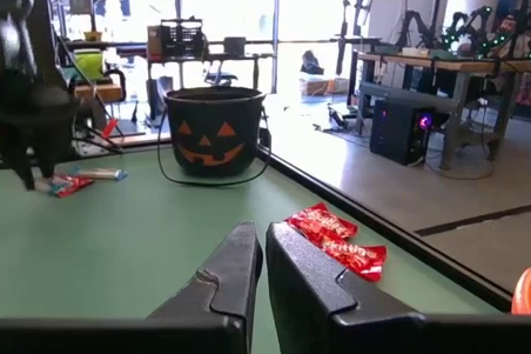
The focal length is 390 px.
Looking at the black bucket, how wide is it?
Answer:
The real-world width of the black bucket is close to 0.136 metres.
